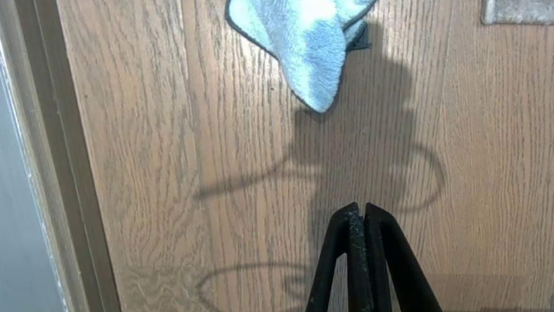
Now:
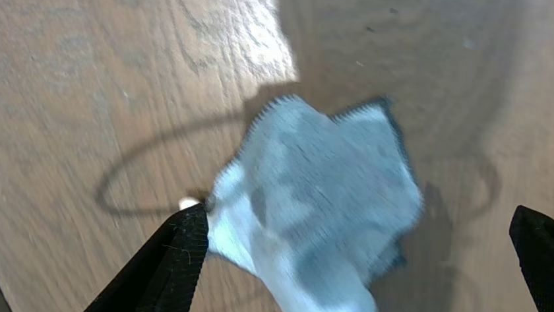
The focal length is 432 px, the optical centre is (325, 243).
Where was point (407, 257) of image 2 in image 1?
[372, 39]
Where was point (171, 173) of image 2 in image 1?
out of view
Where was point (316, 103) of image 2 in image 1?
out of view
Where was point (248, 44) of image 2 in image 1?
out of view
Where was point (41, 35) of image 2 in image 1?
out of view
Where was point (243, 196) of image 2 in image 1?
out of view
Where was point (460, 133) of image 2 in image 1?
out of view
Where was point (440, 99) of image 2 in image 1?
out of view
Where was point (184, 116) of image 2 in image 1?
out of view
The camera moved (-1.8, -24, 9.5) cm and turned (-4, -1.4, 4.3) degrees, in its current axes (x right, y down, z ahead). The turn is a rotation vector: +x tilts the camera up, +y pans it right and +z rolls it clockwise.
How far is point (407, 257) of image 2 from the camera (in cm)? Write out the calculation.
Match in image 1: (372, 39)
Lens distortion: small
Without the rotation = (372, 39) rotated by (4, 1.4, -4.3) degrees = (367, -3)
Parallax in y = -3 - 257 = -260 px
Pixels from centre = -3 - 243 = -246 px
Depth = (focal length * move down - pixels from centre * move ahead) / parallax = (432 * (-24) - (-246) * 9.5) / (-260) = (-10368 - (-2337)) / (-260) = -8031 / (-260) = 30.9 cm
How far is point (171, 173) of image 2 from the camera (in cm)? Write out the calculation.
Match in image 1: out of view, so can't triangulate
Depth ≈ 27.1 cm
